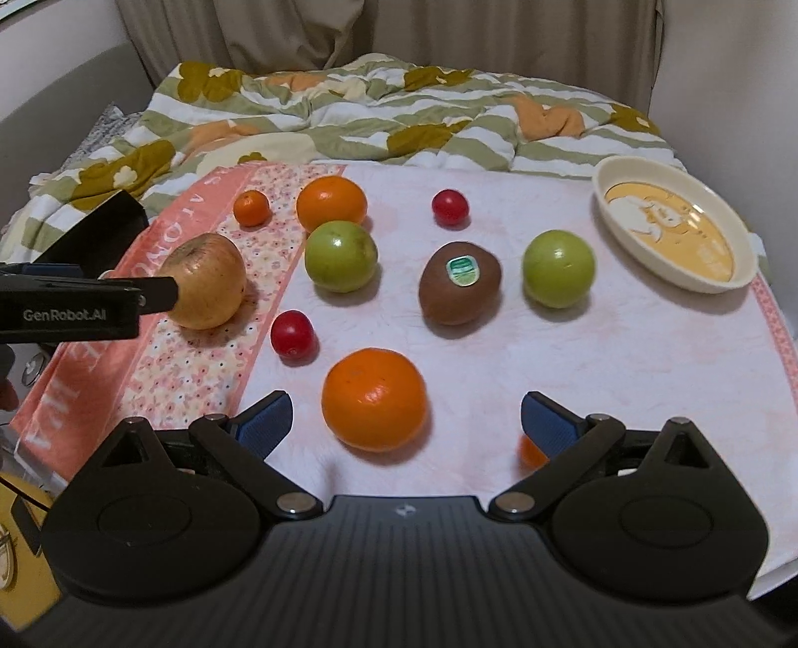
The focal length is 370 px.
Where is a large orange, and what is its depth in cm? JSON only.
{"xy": [374, 399], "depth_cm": 18.1}
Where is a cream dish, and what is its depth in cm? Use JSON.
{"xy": [673, 230], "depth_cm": 30.6}
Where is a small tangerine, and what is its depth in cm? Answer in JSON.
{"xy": [250, 207], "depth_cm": 31.9}
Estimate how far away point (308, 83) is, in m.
0.962
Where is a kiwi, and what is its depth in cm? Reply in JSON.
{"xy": [459, 281], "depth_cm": 23.1}
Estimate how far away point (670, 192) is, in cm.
34.4
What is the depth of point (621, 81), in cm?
110.9
